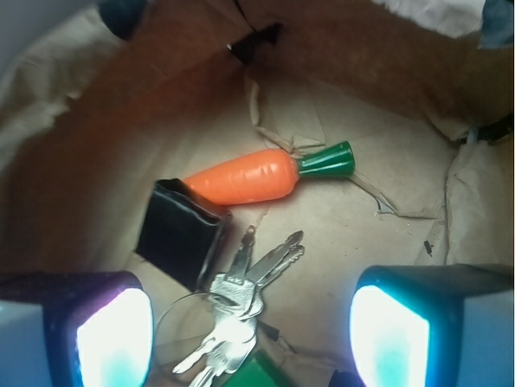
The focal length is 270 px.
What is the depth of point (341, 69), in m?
0.170
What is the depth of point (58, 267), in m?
0.150
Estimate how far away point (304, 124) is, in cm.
17.5
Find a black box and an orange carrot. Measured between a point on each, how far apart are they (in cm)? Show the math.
Black box: pixel (179, 234), depth ≈ 14.4 cm
Orange carrot: pixel (245, 178), depth ≈ 15.1 cm
Offset in the image plane ≈ 4.7 cm
Depth offset = 15.1 - 14.4 = 0.7 cm
Distance = sqrt(offset in the image plane^2 + depth offset^2) = sqrt(4.7^2 + 0.7^2) = 4.8 cm
